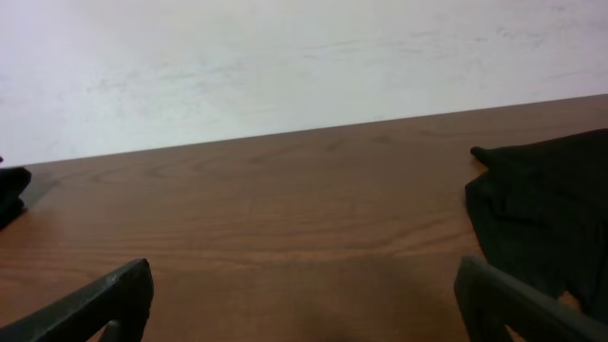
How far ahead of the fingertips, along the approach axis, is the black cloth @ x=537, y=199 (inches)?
8.9 in
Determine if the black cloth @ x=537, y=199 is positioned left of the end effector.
No
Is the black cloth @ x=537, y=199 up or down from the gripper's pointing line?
Down
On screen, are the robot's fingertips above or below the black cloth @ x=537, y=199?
Below
